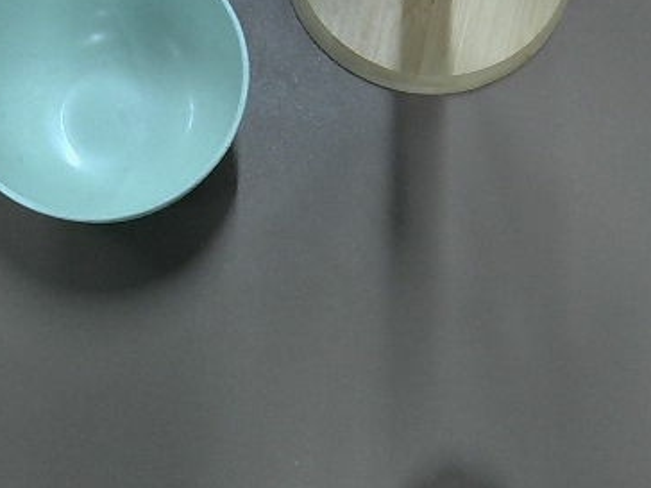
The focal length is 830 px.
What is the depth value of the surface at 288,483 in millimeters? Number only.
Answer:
385
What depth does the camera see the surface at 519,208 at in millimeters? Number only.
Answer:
424
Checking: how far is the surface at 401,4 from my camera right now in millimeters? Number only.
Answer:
430
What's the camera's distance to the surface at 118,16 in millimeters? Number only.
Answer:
402
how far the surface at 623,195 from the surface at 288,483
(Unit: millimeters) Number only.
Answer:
219
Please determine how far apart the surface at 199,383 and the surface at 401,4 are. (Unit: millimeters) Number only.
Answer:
216
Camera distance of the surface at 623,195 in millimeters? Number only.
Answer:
431
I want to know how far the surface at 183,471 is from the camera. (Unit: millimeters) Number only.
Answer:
381
